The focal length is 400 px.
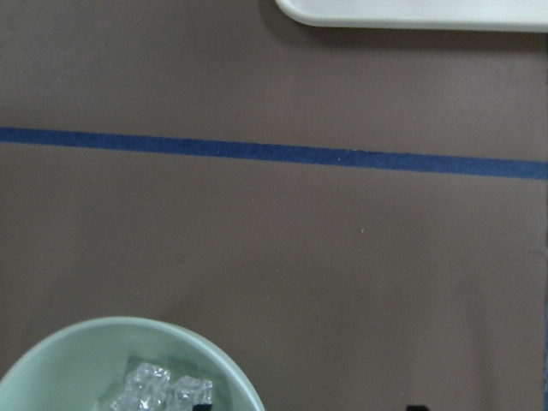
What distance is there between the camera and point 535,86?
215 millimetres

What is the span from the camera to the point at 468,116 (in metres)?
0.217

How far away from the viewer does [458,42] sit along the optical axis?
0.224 m

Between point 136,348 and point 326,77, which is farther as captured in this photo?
point 326,77

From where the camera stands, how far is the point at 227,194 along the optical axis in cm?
22.8

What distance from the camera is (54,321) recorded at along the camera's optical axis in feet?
0.757

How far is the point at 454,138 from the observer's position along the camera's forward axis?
0.216m

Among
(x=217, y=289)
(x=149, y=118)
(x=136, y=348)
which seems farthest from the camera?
(x=149, y=118)

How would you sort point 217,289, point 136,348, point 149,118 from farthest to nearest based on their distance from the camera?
point 149,118, point 217,289, point 136,348

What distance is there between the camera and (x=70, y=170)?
0.244 meters

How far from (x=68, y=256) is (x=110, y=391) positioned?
8.2 cm

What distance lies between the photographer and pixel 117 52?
252mm

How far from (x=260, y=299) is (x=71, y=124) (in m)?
0.161

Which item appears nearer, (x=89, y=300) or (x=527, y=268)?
(x=527, y=268)

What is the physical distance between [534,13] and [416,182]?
113 mm

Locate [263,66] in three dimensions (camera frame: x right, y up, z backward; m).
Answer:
(-0.007, 0.083, -0.237)

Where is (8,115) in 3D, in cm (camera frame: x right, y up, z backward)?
(-17.3, 5.8, -25.6)

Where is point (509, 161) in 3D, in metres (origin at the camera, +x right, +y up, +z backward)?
(0.124, 0.023, -0.210)

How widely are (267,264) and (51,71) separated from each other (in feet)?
0.618

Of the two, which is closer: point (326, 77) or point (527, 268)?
point (527, 268)

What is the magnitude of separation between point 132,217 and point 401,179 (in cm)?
15.6

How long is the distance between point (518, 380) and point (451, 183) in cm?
10.3

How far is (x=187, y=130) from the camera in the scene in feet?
0.779
